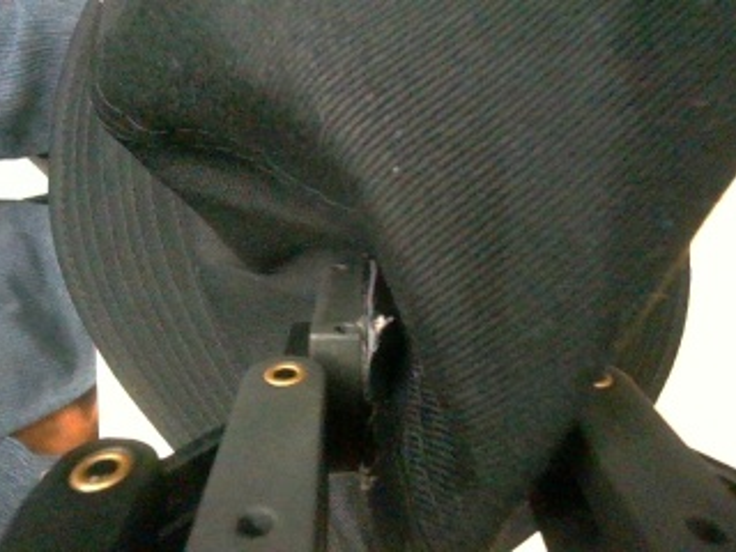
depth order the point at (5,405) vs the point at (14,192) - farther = The point at (14,192)
